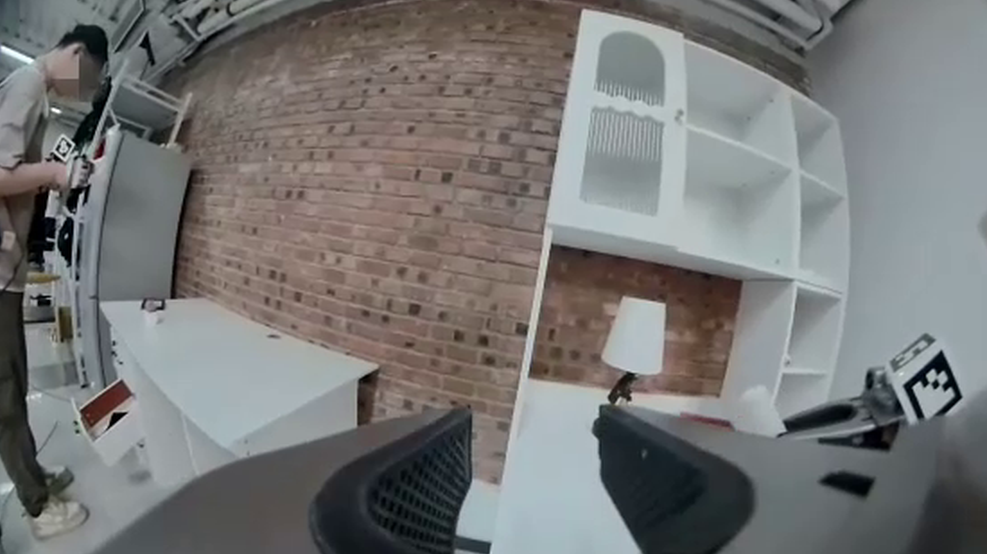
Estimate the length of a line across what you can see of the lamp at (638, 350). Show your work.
True size ≈ 14.7 cm
Edges: (604, 348), (663, 353)
Size in the image = √((663 − 604)² + (353 − 348)²) = 59 px
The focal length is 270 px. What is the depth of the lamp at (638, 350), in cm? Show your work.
Depth = focal length × true size ÷ size in the image = 270 × 14.7 ÷ 59 = 67.3 cm
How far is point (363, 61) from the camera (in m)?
0.928
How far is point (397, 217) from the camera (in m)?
0.906
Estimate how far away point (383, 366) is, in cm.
89.2
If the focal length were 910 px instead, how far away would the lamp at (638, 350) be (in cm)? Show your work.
Depth = focal length × true size ÷ size in the image = 910 × 14.7 ÷ 59 = 226.7 cm
